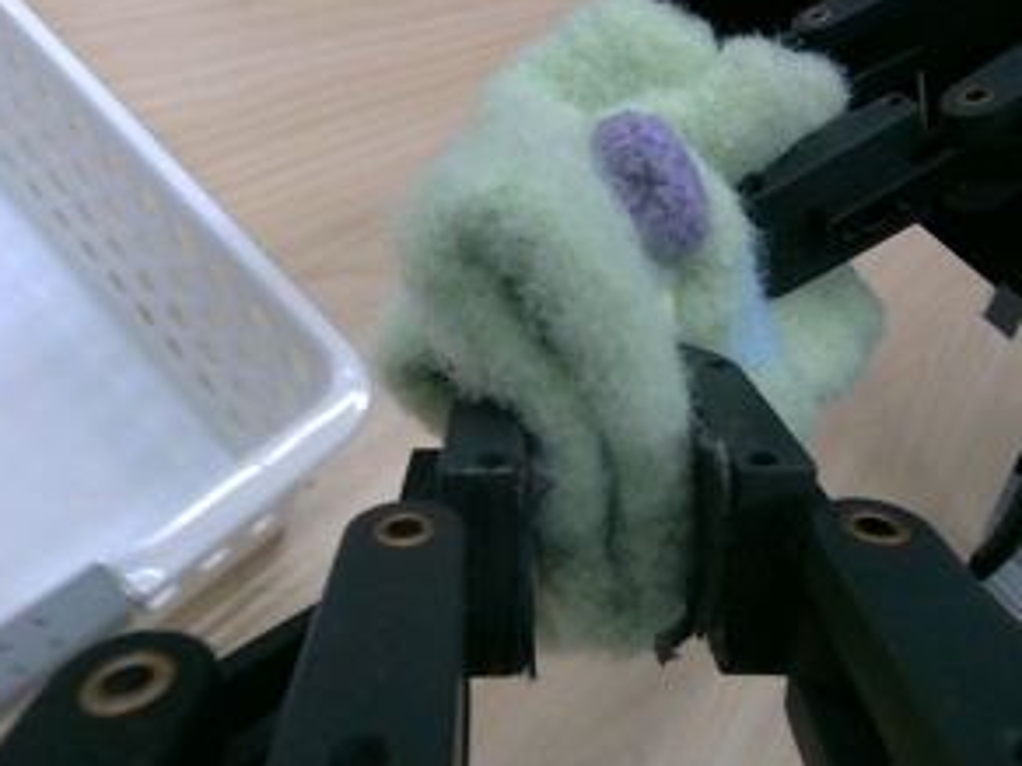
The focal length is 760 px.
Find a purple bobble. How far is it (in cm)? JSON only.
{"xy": [642, 155], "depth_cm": 8.5}
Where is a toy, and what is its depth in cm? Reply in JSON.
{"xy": [586, 267], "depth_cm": 7.4}
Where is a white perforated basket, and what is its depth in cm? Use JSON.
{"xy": [75, 383], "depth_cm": 23.1}
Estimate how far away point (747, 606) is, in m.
0.068
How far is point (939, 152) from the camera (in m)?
0.123
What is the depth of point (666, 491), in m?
0.078
